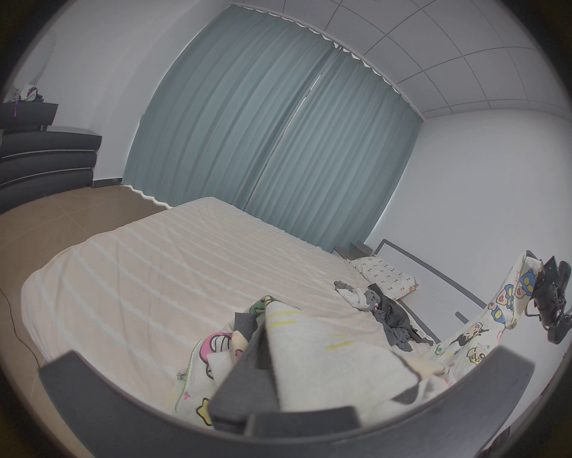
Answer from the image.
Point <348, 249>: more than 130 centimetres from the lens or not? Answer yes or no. Yes.
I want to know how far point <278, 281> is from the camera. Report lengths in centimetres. Depth: 67 centimetres.
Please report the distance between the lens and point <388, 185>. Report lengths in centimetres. That's 184 centimetres.
